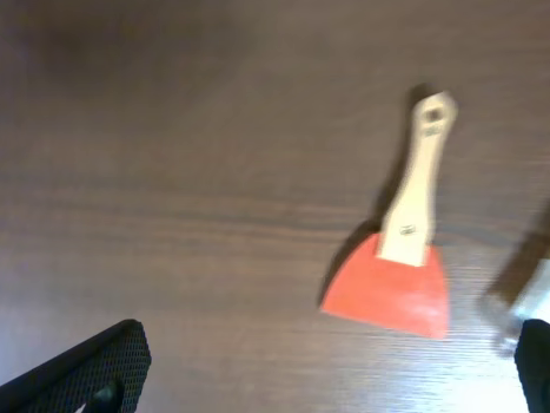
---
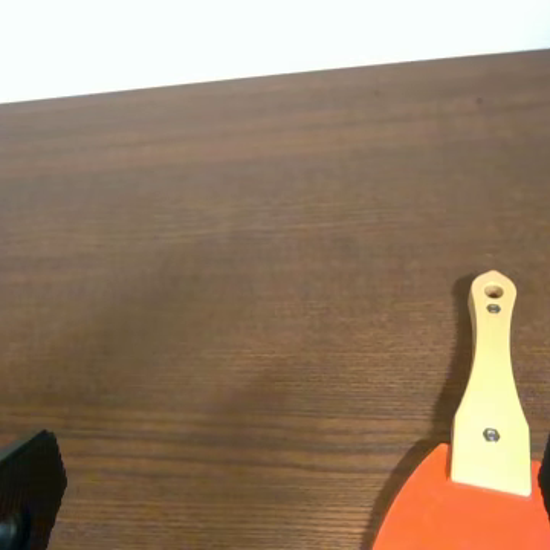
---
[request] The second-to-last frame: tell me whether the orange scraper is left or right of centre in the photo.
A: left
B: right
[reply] B: right
